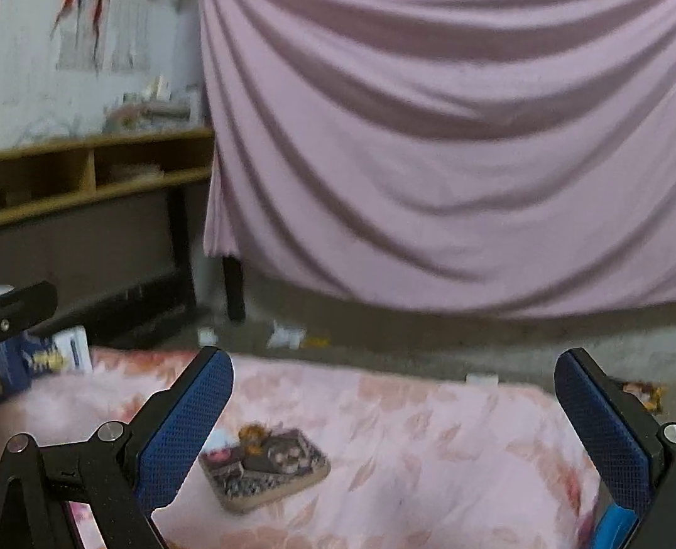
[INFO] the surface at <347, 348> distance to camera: 1242 mm.
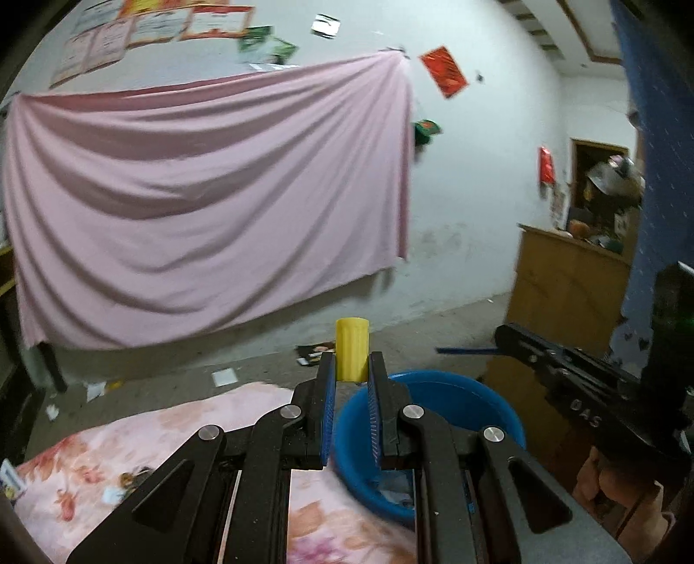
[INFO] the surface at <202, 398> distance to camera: 858 mm.
